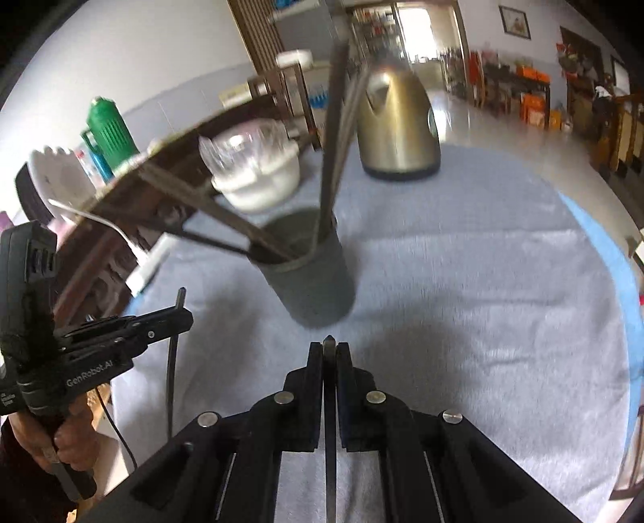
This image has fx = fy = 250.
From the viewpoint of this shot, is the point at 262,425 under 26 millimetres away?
nope
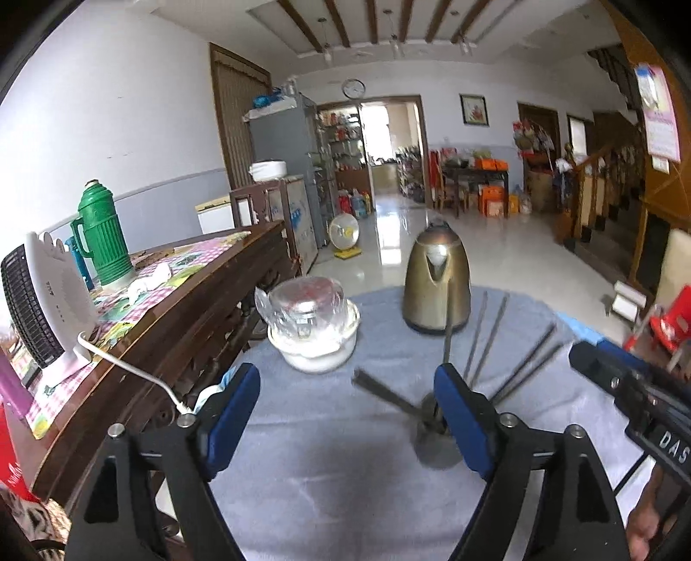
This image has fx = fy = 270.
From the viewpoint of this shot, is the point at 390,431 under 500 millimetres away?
yep
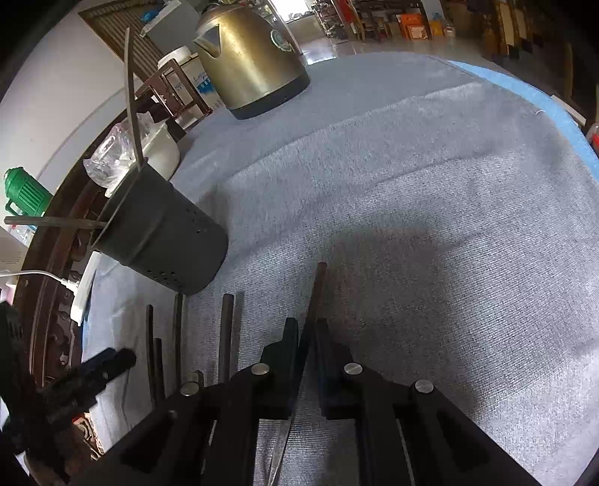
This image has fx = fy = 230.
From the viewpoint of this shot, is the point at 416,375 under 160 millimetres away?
yep
